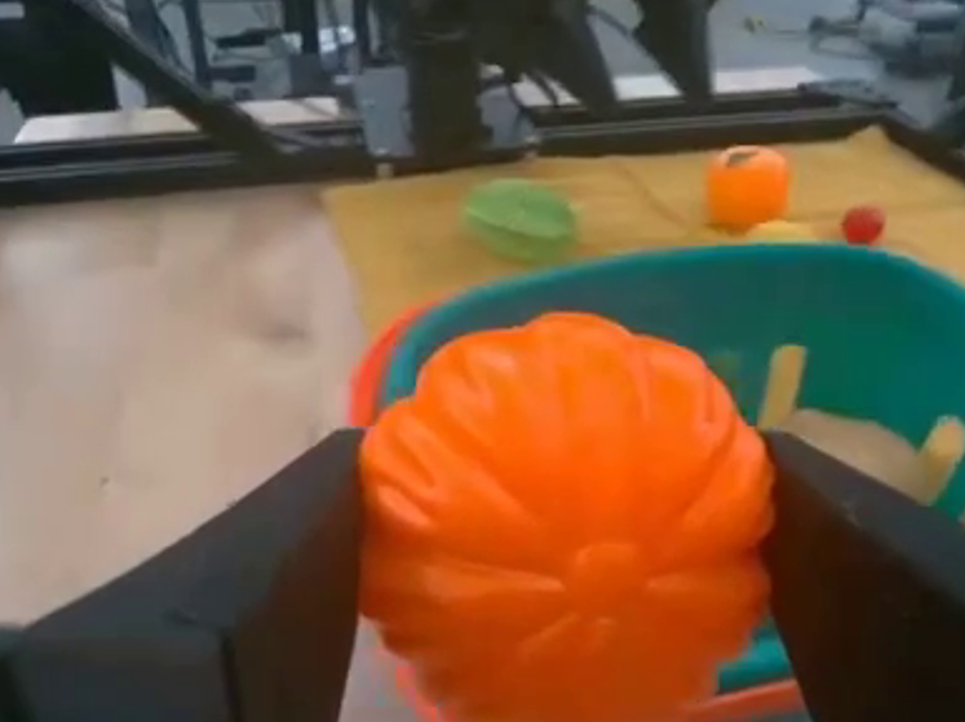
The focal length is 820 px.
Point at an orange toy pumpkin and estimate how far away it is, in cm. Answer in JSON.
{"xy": [567, 470], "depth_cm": 8.5}
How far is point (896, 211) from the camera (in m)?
0.562
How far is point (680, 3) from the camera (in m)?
0.427
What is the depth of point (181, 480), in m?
0.352
